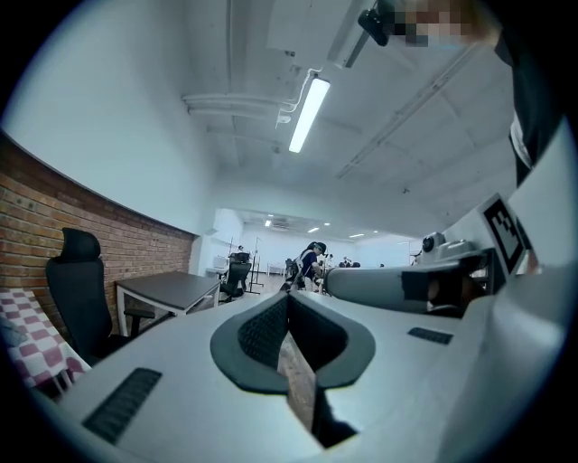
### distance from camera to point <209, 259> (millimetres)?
I'd say 2847 mm.

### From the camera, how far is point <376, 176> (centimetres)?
Around 317.6 cm.

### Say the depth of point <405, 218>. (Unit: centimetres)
The camera is 363.3 cm from point <405, 218>.

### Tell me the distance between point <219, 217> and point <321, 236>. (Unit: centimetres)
Roughly 390.3 cm.

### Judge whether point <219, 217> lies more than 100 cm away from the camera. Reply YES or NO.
YES

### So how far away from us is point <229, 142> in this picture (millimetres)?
Its depth is about 2099 mm.

